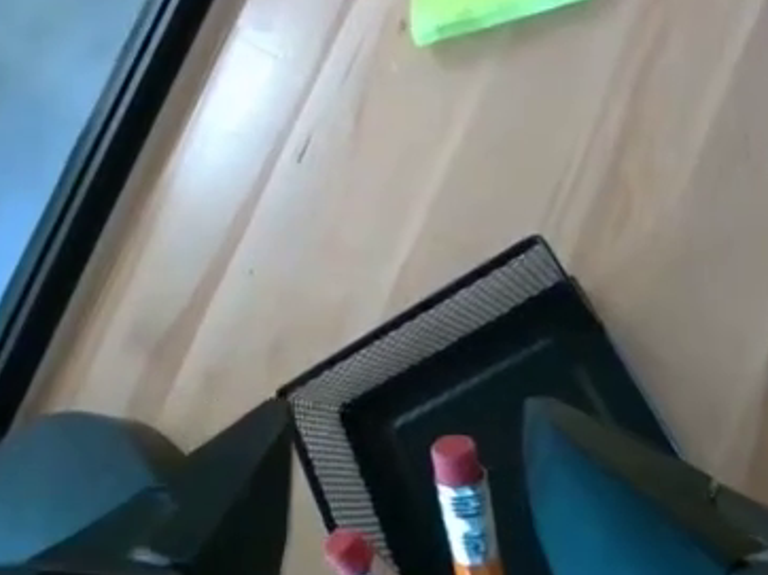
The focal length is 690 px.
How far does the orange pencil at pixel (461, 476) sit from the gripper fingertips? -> 0.9 centimeters.
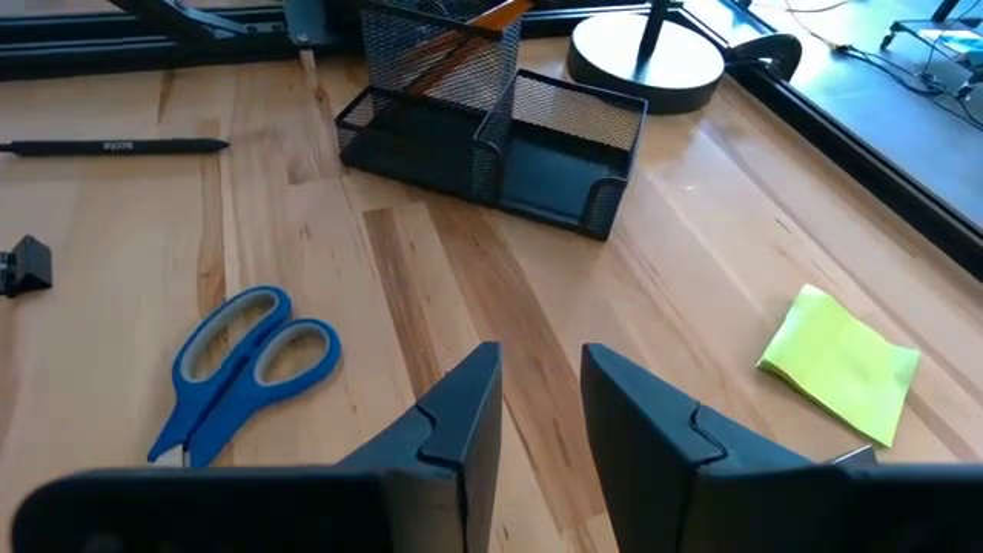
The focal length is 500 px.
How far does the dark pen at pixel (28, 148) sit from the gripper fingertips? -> 42.7 centimeters.
